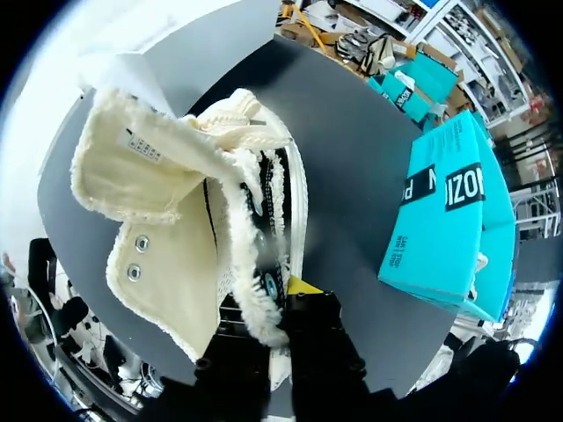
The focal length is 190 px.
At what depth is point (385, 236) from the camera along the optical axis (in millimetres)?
254

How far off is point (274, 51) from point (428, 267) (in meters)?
0.450

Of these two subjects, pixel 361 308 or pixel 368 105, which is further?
pixel 368 105

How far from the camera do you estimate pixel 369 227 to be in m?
0.251

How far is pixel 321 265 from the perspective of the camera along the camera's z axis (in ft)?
0.763

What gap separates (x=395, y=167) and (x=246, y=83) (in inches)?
11.55

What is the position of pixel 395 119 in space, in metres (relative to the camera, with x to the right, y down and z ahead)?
(0.234, -0.187, 0.297)

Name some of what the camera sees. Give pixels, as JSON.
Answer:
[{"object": "shoe", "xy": [168, 236]}]

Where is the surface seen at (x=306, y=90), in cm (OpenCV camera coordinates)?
(4.2, -20.4, 27.0)

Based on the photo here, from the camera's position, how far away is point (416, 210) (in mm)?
220

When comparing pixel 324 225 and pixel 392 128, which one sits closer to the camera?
pixel 324 225

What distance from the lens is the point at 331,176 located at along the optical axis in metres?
0.253

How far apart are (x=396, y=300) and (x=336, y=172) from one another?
0.238m

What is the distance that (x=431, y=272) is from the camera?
5.83 inches

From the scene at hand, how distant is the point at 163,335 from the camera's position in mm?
180

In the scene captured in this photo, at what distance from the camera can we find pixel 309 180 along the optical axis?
0.809 ft

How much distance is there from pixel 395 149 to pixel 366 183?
109mm

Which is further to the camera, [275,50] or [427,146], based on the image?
[275,50]
